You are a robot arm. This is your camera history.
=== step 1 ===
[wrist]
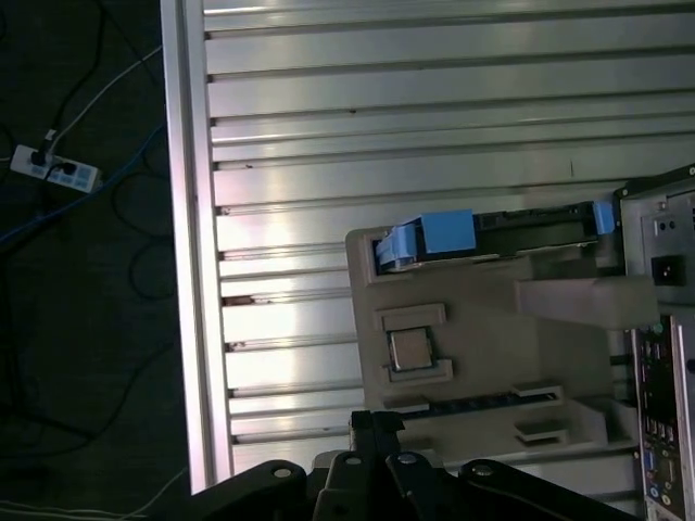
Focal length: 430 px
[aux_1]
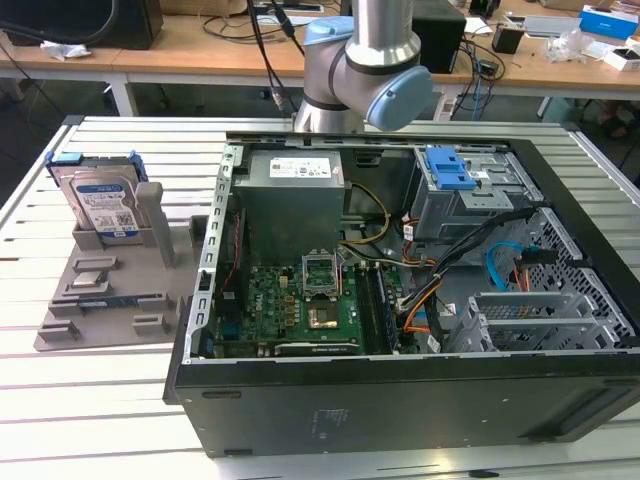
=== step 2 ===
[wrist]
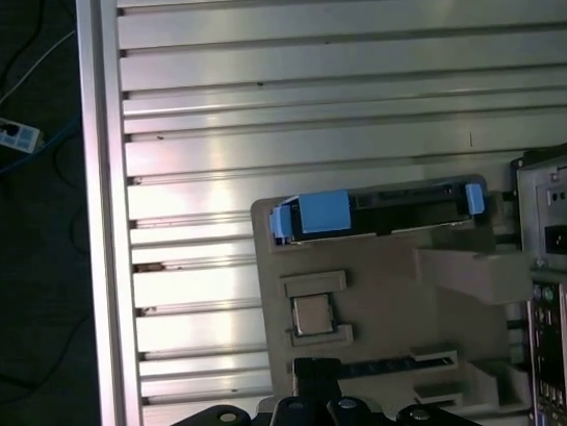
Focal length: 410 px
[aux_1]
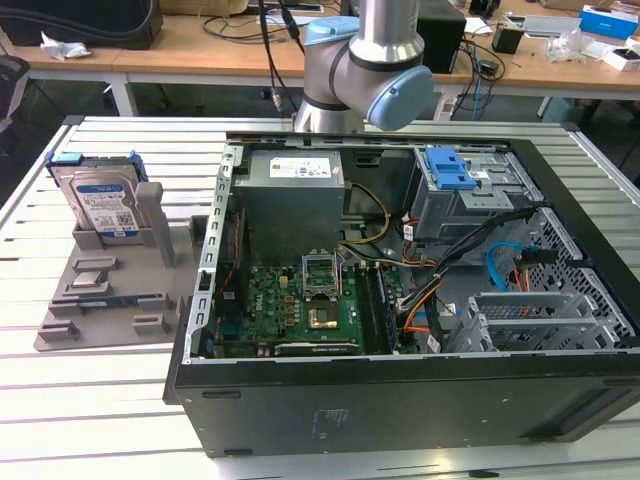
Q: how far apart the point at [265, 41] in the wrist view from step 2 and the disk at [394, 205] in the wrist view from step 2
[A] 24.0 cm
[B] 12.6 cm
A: [A] 24.0 cm
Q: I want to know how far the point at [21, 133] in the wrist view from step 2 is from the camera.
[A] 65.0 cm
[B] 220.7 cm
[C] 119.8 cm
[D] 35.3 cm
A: [C] 119.8 cm
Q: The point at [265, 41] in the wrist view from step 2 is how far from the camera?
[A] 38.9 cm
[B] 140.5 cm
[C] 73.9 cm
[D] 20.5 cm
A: [A] 38.9 cm
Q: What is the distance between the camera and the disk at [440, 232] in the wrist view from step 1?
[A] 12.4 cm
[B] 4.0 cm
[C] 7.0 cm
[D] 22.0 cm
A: [D] 22.0 cm
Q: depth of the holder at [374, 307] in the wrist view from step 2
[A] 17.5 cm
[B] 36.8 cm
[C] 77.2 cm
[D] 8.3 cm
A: [B] 36.8 cm
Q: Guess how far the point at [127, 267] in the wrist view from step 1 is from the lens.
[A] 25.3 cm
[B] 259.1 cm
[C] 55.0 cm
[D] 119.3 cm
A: [D] 119.3 cm
